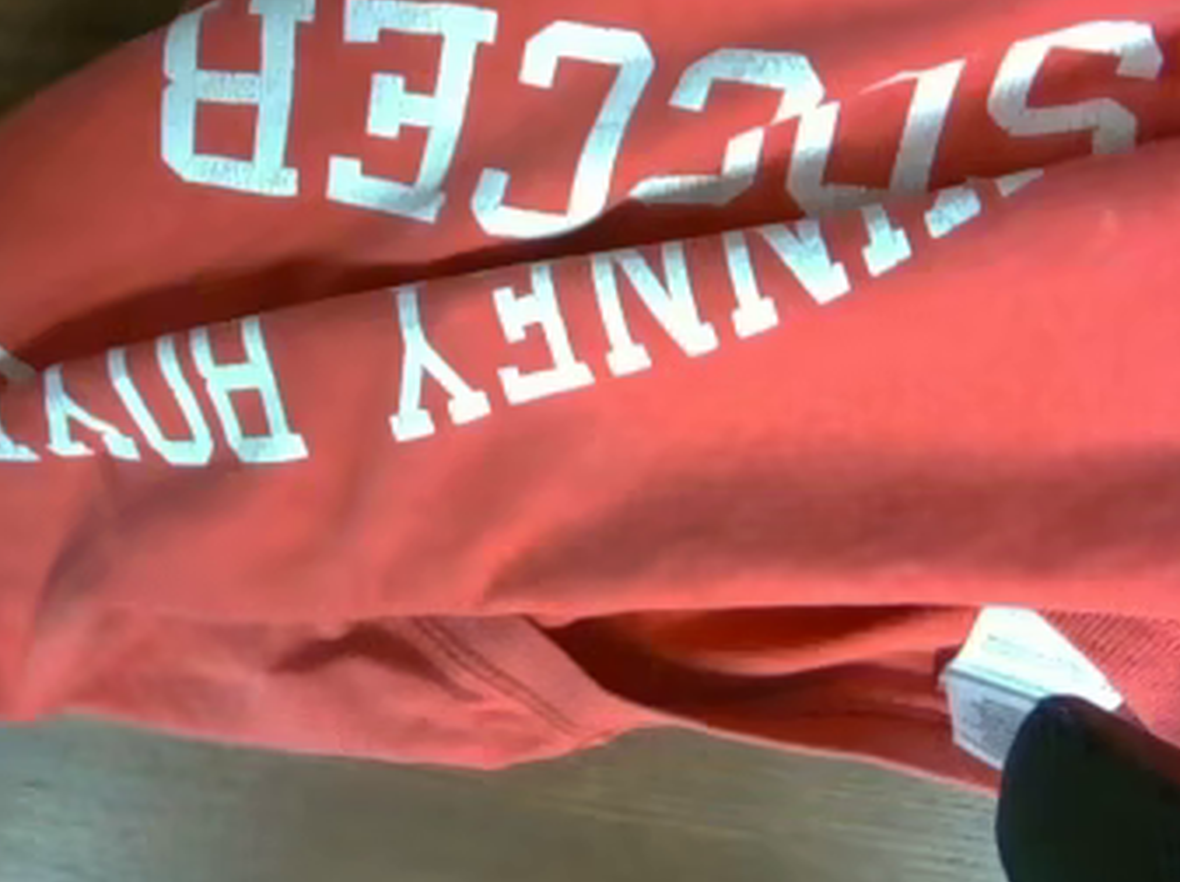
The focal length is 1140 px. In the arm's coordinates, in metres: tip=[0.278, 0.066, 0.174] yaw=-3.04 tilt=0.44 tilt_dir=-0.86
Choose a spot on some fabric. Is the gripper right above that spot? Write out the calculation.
Fabric: pixel (821, 208)
Where the gripper would land: (672, 435)
Error right in the picture ~ 0.031 m
Error up in the picture ~ 0.052 m
Picture right, in the arm's axes = (cos(yaw), sin(yaw)) = (cos(-3.04), sin(-3.04)) = (-0.995, -0.101)
Picture up, in the arm's axes = (-sin(yaw), cos(yaw)) = (0.101, -0.995)
Move = error right * picture right + error up * picture up = 0.031 * (-0.995, -0.101) + 0.052 * (0.101, -0.995) = (-0.026, -0.055) m
New position = tip + move = (0.278, 0.066) + (-0.026, -0.055) = (0.252, 0.011) m
Distance to move = sqrt((-0.026)**2 + (-0.055)**2) = 0.061 m
Lined up (within 0.02 m)? 0.061 >= 0.02, so no
